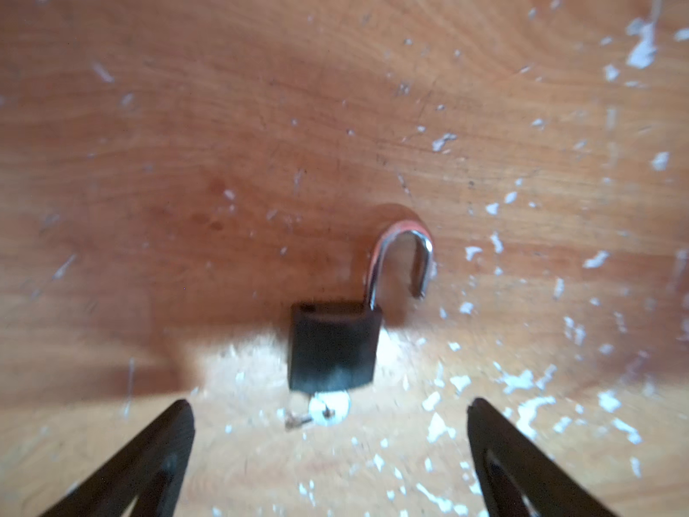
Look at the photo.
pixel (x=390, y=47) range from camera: 9 cm
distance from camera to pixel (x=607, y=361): 16 cm
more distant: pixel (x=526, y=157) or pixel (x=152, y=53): pixel (x=526, y=157)
